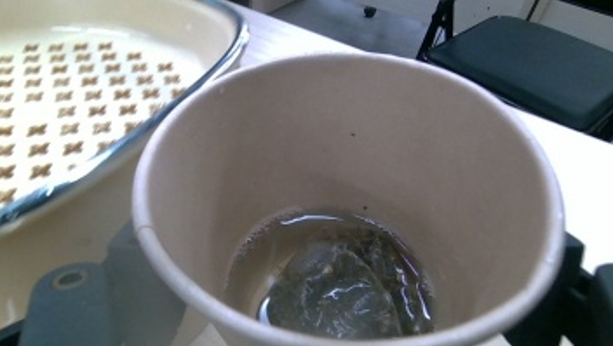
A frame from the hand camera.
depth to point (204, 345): 18 cm.
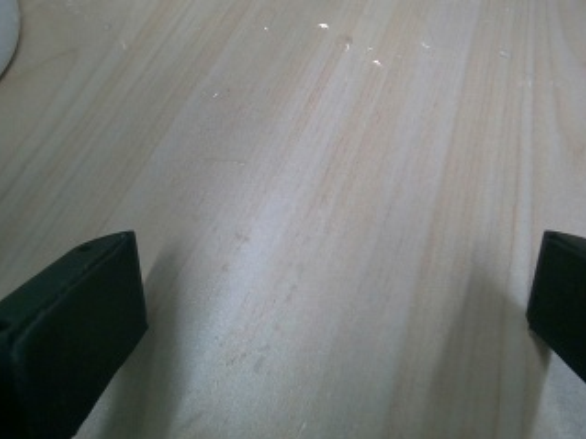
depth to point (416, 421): 9 cm.
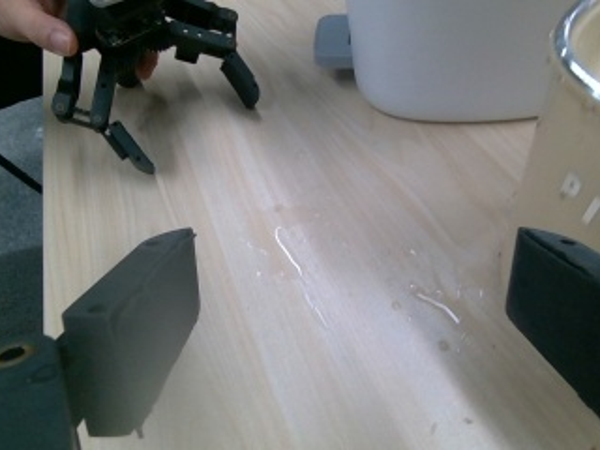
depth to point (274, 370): 20 cm.
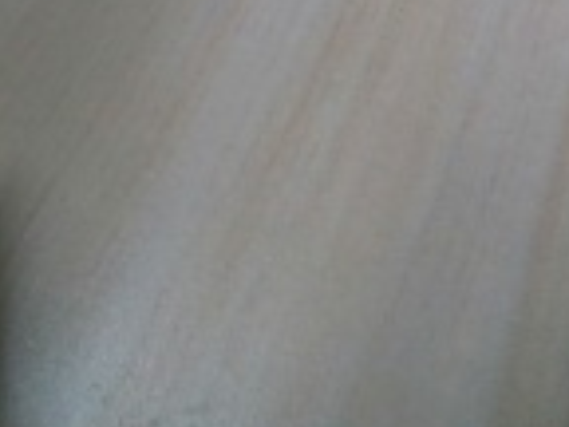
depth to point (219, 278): 10 cm.
